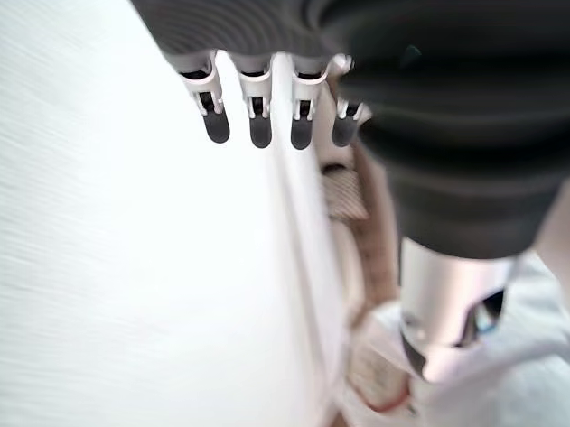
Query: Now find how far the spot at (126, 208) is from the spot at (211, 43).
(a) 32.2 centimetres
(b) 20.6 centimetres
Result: a
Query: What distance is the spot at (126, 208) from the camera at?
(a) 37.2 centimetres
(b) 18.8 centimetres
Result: a
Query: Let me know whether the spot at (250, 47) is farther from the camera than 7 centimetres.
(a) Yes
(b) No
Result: a
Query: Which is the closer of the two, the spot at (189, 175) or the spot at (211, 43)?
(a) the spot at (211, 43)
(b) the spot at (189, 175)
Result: a
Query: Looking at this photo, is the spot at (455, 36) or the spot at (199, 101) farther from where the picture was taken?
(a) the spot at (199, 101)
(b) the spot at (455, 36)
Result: a
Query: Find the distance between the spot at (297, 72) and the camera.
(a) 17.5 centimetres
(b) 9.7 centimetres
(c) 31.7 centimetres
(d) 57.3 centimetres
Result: a
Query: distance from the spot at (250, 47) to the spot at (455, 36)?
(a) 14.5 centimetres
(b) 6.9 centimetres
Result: b
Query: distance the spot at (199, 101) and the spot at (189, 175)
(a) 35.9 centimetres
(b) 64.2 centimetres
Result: a
